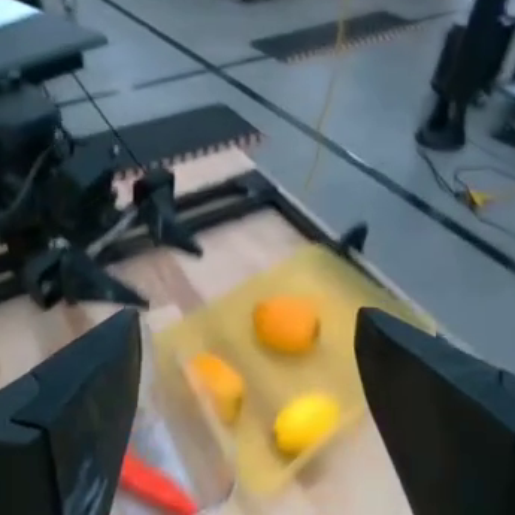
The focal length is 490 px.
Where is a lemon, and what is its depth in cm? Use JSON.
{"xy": [308, 418], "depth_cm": 45.6}
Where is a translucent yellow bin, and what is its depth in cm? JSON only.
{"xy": [314, 275], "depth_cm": 64.6}
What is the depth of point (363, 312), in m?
0.107
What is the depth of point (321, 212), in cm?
216.0
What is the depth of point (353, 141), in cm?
260.3
